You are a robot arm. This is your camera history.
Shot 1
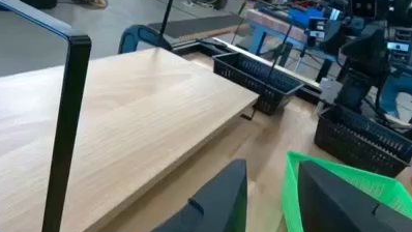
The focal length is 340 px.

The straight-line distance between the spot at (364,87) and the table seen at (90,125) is 0.559 m.
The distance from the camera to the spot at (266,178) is 0.406 m.
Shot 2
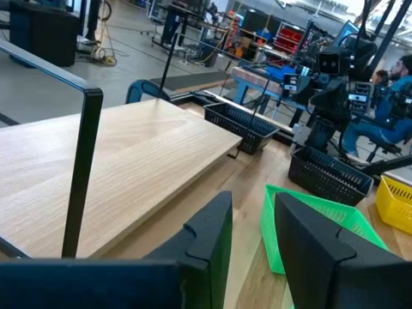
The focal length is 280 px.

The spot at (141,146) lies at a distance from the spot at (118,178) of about 0.086 m.
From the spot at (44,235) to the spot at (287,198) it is 0.200 m.
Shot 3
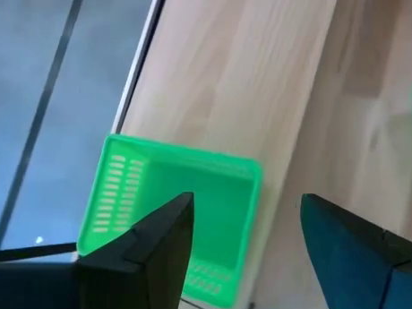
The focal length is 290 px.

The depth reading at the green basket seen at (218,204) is 0.288 m.
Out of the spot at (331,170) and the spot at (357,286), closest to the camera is the spot at (357,286).
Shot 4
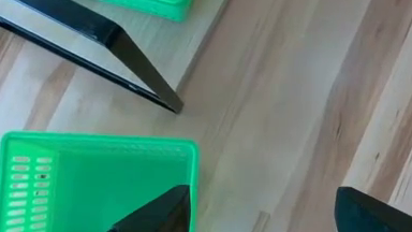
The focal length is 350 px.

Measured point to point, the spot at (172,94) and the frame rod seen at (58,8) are 0.125 m apart.
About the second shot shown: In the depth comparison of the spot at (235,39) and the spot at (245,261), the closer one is the spot at (245,261).
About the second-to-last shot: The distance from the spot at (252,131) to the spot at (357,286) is 0.226 m.
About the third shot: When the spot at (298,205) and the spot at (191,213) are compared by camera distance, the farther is the spot at (298,205).
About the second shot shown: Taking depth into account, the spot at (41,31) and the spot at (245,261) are 3.171 m apart.
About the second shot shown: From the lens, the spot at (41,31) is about 2.751 m away.
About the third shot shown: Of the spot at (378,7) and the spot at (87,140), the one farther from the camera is the spot at (87,140).
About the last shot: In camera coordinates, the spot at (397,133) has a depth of 0.298 m.
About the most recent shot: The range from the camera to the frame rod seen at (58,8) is 0.150 m.
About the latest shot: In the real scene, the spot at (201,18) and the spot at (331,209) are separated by 0.197 m, point to point.
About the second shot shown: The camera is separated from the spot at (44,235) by 0.219 m.
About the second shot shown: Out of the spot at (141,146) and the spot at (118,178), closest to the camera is the spot at (118,178).
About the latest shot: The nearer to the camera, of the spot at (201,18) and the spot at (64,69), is the spot at (201,18).
